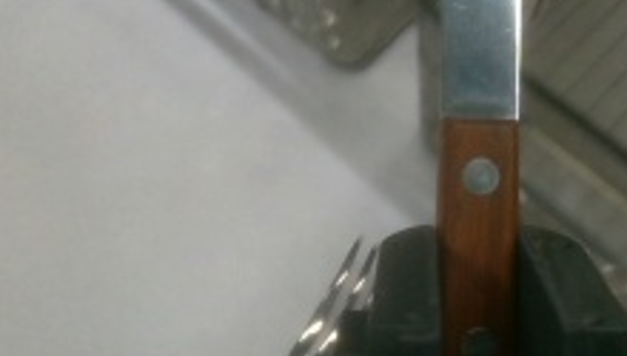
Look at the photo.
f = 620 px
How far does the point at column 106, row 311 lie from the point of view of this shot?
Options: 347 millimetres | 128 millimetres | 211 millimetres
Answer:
211 millimetres
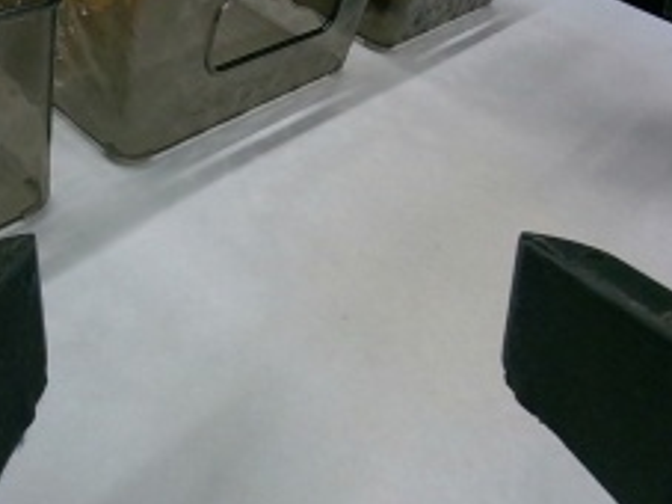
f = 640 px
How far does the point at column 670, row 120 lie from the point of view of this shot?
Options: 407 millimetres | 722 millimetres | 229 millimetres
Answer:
407 millimetres
